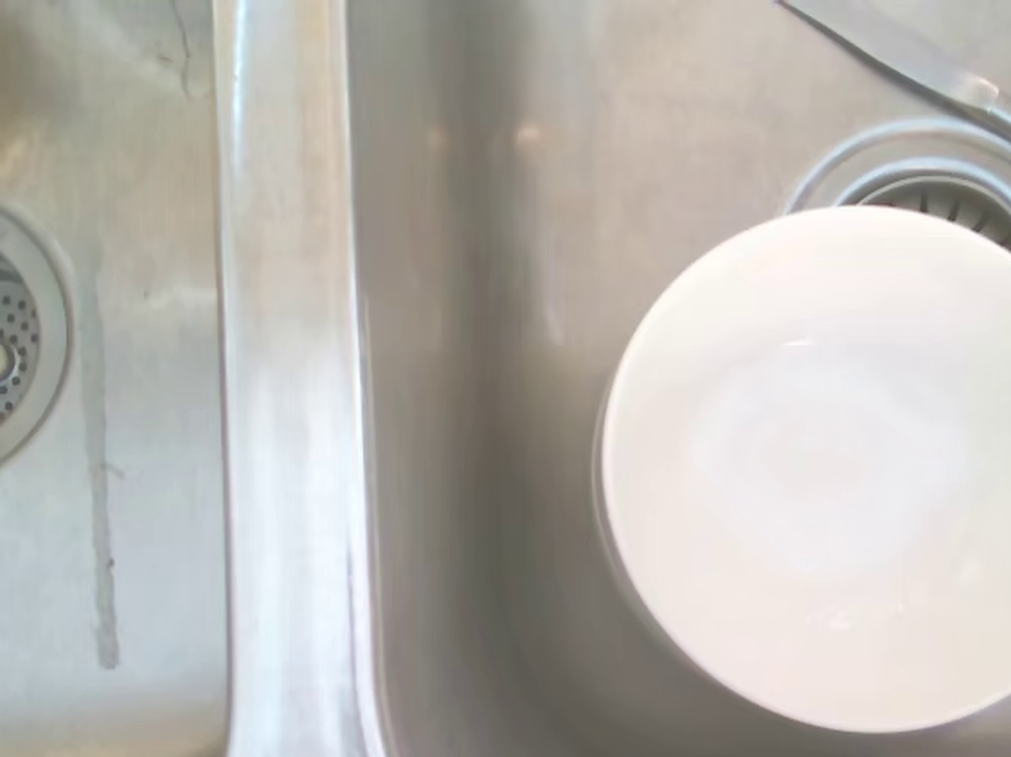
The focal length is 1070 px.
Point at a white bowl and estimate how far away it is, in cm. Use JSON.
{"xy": [864, 468], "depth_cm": 33.4}
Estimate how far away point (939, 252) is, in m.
0.32
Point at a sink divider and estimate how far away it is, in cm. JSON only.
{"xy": [290, 434], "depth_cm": 22.0}
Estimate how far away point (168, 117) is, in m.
0.45
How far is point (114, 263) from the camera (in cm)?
44.2
